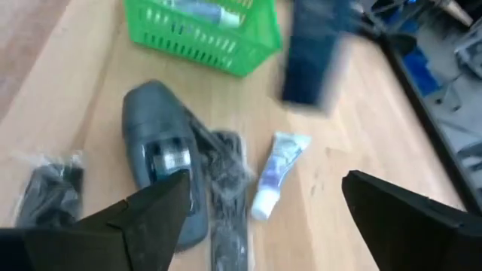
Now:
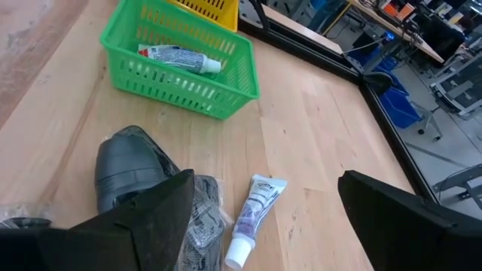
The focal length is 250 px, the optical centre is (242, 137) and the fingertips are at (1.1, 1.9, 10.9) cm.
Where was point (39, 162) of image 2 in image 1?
[66, 112]
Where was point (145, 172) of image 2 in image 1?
[172, 122]
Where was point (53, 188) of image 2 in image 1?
[82, 138]
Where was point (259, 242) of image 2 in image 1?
[283, 195]
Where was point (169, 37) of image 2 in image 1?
out of view
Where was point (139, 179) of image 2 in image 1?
[166, 128]
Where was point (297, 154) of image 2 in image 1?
[318, 114]
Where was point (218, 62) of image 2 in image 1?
[236, 16]
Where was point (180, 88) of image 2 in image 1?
[199, 41]
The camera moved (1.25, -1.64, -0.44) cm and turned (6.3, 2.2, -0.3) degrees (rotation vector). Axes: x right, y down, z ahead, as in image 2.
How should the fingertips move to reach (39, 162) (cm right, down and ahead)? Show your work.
Match in image 1: (66, 112)
Lens distortion: small
Without the rotation = (66, 112) rotated by (-6.3, -2.2, 0.3) degrees = (52, 138)
Shift in y = 138 - 162 = -24 px
Pixels from centre = 138 - 137 = 1 px
Depth = (focal length * move down - pixels from centre * move ahead) / shift = (250 * (-1.64) - 1 * (-0.44)) / (-24) = (-410 - (-0.44)) / (-24) = -409.56 / (-24) = 17.1 cm
Right of the camera ≈ -14.1 cm
Down from the camera ≈ 1.7 cm
Offset = (right, down, depth) - fingertips = (-14.1, 1.7, 17.1) - (1.1, 1.9, 10.9) = (-15.2, -0.2, 6.2) cm
Would closing now pinch that exact spot? no
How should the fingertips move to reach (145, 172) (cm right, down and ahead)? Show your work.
Match in image 1: (172, 122)
Lens distortion: small
Without the rotation = (172, 122) rotated by (-6.3, -2.2, 0.3) degrees = (162, 149)
Shift in y = 149 - 172 = -23 px
Pixels from centre = 149 - 137 = 12 px
Depth = (focal length * move down - pixels from centre * move ahead) / shift = (250 * (-1.64) - 12 * (-0.44)) / (-23) = (-410 - (-5.28)) / (-23) = -404.72 / (-23) = 17.6 cm
Right of the camera = (x - centre x) * depth / focal length = (145 - 242) * 17.6 / 250 = -6.8 cm
Down from the camera = (y - centre y) * depth / focal length = (172 - 137) * 17.6 / 250 = 2.5 cm
Offset = (right, down, depth) - fingertips = (-6.8, 2.5, 17.6) - (1.1, 1.9, 10.9) = (-7.9, 0.6, 6.7) cm
Would closing now pinch that exact spot? no
